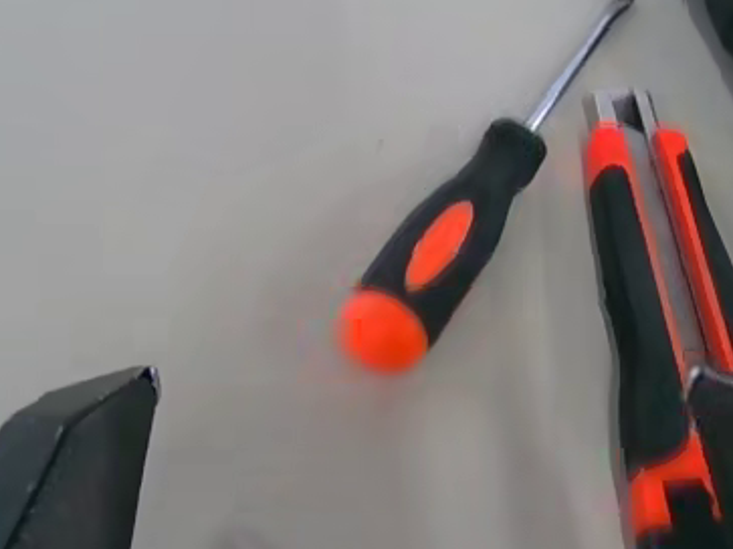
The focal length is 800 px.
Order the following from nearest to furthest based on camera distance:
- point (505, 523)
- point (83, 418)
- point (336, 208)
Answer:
1. point (83, 418)
2. point (505, 523)
3. point (336, 208)

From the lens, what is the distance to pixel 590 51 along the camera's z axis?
0.260m

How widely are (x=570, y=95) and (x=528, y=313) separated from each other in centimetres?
8.0

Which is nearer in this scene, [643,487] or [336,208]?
[643,487]

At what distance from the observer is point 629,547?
0.175 m

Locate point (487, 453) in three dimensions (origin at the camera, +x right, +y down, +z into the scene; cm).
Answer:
(2.8, 4.2, 18.4)

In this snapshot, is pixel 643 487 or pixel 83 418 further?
pixel 643 487

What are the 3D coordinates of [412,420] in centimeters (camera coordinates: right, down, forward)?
(1.1, 3.5, 18.6)

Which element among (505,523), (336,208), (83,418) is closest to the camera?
(83,418)

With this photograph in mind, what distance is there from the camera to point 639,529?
175 millimetres

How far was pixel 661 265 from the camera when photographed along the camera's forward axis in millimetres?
211

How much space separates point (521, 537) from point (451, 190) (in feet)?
0.295

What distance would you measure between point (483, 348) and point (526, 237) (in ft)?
0.121

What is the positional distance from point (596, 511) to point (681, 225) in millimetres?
83

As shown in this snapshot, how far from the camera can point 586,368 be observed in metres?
0.200

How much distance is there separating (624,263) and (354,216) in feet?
0.235

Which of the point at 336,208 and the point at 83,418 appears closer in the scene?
the point at 83,418

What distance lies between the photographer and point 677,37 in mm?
270

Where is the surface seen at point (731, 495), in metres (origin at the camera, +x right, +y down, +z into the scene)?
(0.042, 0.026, 0.091)

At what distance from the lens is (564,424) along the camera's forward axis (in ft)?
0.626

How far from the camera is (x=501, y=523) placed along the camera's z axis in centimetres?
17.5

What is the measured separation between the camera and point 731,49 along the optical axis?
0.878 ft

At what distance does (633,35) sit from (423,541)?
7.19 inches
